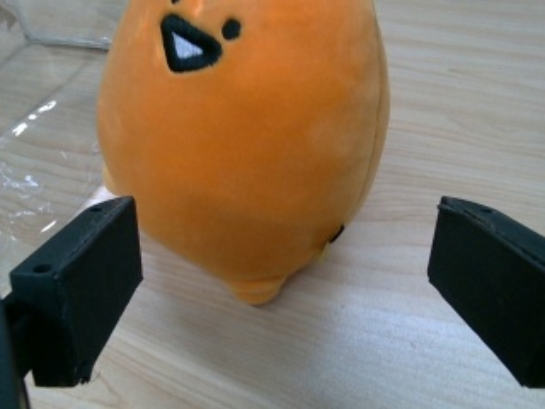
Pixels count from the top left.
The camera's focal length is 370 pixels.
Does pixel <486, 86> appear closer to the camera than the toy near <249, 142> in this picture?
no
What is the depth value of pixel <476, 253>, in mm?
roughly 84 millimetres
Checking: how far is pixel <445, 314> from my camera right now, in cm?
roughly 17.2 centimetres
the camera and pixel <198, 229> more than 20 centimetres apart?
no
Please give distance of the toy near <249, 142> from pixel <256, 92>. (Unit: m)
roughly 0.015 metres
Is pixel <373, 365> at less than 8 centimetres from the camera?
no
